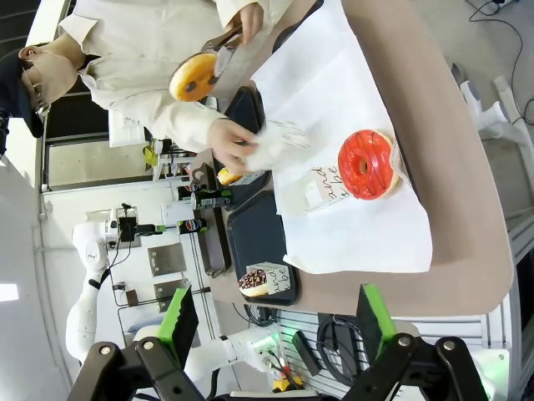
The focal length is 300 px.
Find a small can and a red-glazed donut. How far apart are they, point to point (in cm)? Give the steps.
Small can: at (195, 225), depth ≈ 112.3 cm
Red-glazed donut: at (370, 177), depth ≈ 36.9 cm
Difference across the image ≈ 41.7 cm
Depth difference = 112.3 - 36.9 = 75.4 cm
Total distance = √(difference across the image² + depth difference²) = √(41.7² + 75.4²) = 86.2 cm
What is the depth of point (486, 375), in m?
0.356
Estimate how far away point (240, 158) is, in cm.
56.1
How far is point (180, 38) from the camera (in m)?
0.611
